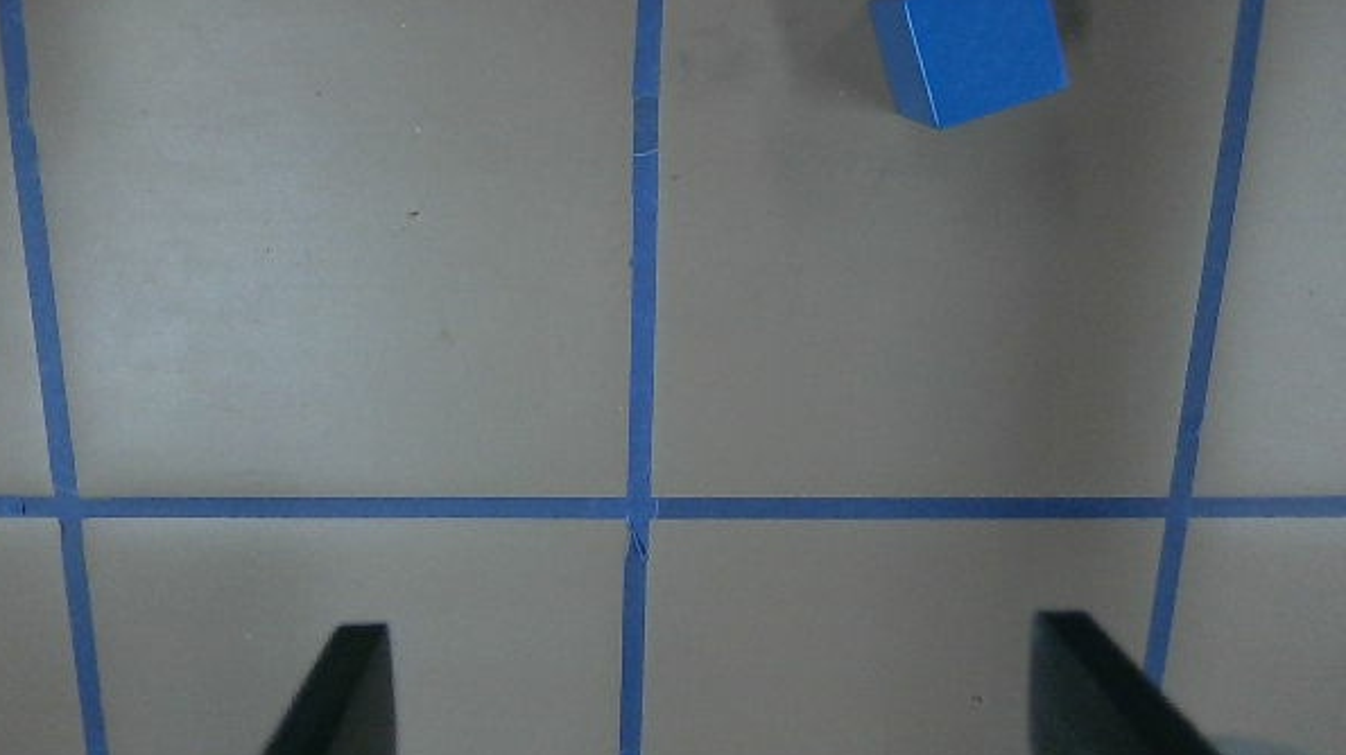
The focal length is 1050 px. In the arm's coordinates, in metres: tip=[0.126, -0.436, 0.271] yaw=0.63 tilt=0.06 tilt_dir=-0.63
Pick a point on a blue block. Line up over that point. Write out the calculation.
Blue block: at (971, 48)
Where the gripper would land: (645, 290)
Offset right in the picture ≈ 0.114 m
Offset up in the picture ≈ 0.094 m
Picture right, in the arm's axes = (cos(yaw), sin(yaw)) = (cos(0.63), sin(0.63)) = (0.808, 0.589)
Picture up, in the arm's axes = (-sin(yaw), cos(yaw)) = (-0.589, 0.808)
Move = offset right × picture right + offset up × picture up = 0.114 × (0.808, 0.589) + 0.094 × (-0.589, 0.808) = (0.037, 0.143) m
New position = tip + move = (0.126, -0.436) + (0.037, 0.143) = (0.163, -0.293) m
Length of the move = √(0.037² + 0.143²) = 0.148 m
Lined up before the move (within 0.02 m)? 0.148 ≥ 0.02, so no
